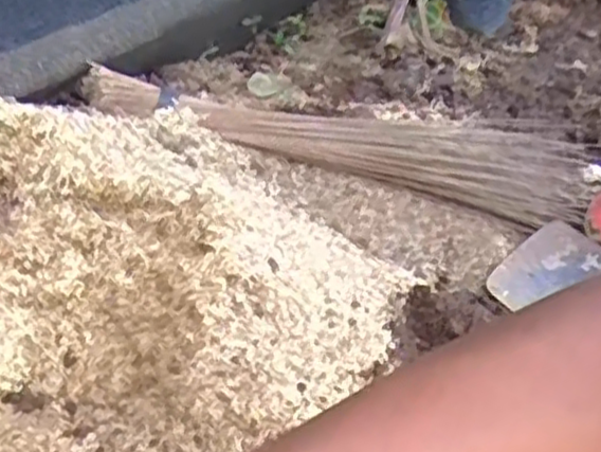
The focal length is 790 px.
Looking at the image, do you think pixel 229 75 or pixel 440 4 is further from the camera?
pixel 440 4

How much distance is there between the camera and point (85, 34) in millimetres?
864

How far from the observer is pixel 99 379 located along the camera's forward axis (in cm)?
68.4

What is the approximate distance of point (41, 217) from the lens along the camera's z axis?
2.292ft

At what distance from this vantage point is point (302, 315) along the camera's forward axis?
709 mm

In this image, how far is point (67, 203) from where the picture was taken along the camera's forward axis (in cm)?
70.5

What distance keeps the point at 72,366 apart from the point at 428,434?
499 mm

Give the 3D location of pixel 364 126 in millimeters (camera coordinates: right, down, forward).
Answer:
(74, -115, 910)

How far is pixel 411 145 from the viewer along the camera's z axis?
0.915 m

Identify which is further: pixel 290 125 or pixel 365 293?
pixel 290 125

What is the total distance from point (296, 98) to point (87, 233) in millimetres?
546

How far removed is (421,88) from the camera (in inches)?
50.65

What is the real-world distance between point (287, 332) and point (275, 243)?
9.1 cm

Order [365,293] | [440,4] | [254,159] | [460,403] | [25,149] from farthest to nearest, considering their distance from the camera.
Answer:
[440,4], [254,159], [365,293], [25,149], [460,403]

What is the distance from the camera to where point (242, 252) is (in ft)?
2.263

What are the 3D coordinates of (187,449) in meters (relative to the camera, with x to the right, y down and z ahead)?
(-0.088, 0.174, 0.612)

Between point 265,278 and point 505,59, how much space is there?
2.881ft

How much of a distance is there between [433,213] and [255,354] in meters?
0.383

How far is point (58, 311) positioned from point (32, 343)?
1.37 inches

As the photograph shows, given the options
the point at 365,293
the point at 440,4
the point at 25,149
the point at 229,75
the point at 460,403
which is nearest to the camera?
the point at 460,403

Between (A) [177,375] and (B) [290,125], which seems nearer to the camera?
(A) [177,375]

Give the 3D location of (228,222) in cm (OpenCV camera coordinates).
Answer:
(-6.5, -0.3, 71.3)

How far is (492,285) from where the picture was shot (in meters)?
0.894
